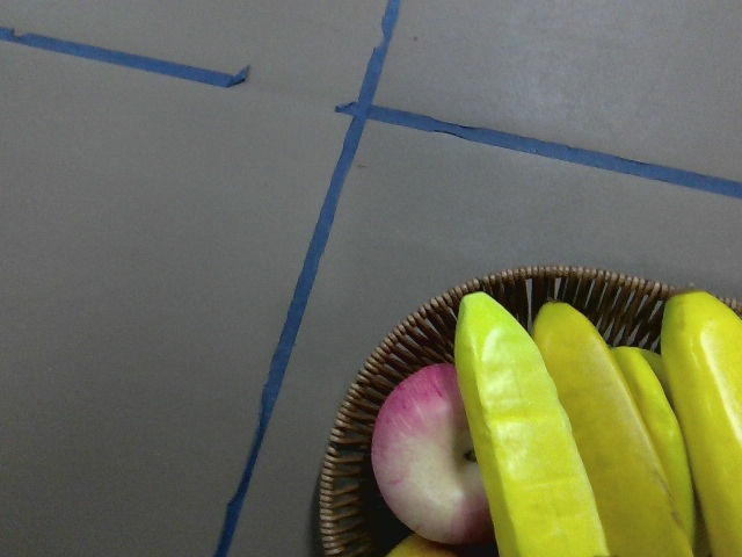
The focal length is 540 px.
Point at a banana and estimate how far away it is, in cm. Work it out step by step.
Location: (537, 484)
Edges: (473, 440), (567, 418)
Size in the image = sqrt((567 - 473)^2 + (440 - 418)^2) = 97 px
True size ≈ 3.5 cm
Distance = focal length * true size / size in the image = 540 * 3.5 / 97 = 19.5 cm
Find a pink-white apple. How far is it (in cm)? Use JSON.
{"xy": [426, 470], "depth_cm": 22.3}
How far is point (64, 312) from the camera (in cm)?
34.3
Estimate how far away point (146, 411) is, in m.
0.325
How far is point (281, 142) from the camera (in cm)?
34.8
